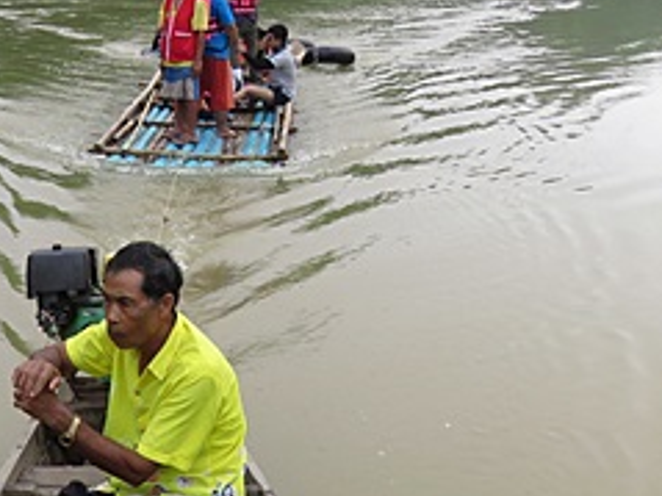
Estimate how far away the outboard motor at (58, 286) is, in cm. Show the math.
Edges: (62, 245), (62, 339)
True span ≈ 36.1 cm
Span in pixels = 339 − 245 = 94 px
Focal length ≈ 1040 px
Distance from the camera = focal length × true span / span in pixels = 1040 × 36.1 / 94 = 399.4 cm
